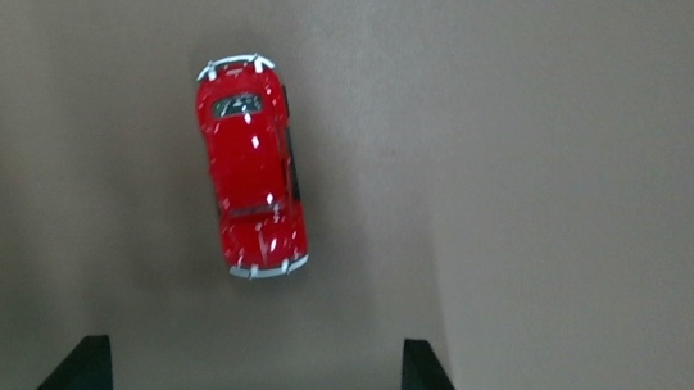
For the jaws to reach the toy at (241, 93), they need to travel 1 in left, 3 in up and 3 in forward.
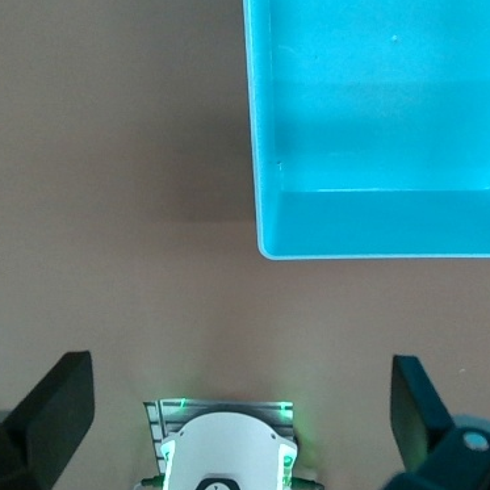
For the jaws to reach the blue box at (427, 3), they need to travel 5 in right, 7 in up and 11 in forward.
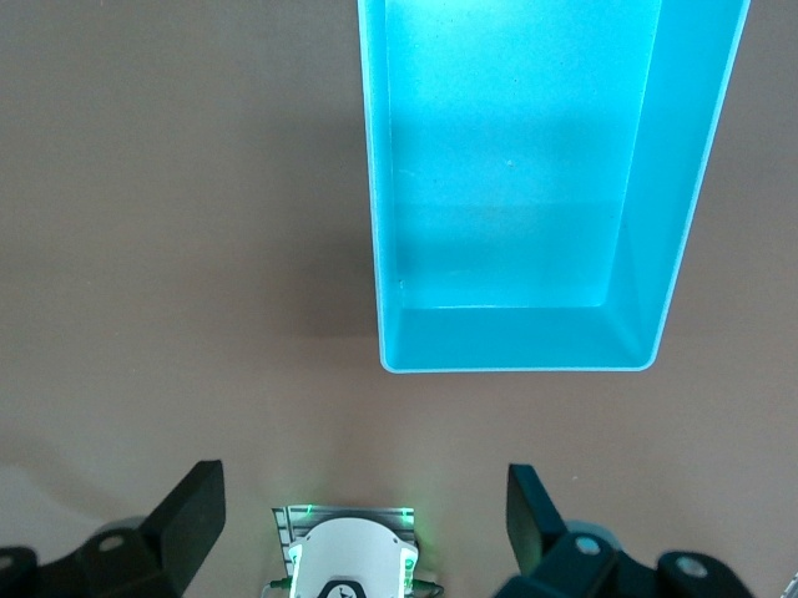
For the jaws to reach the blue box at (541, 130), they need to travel 5 in right, 7 in up and 11 in forward.
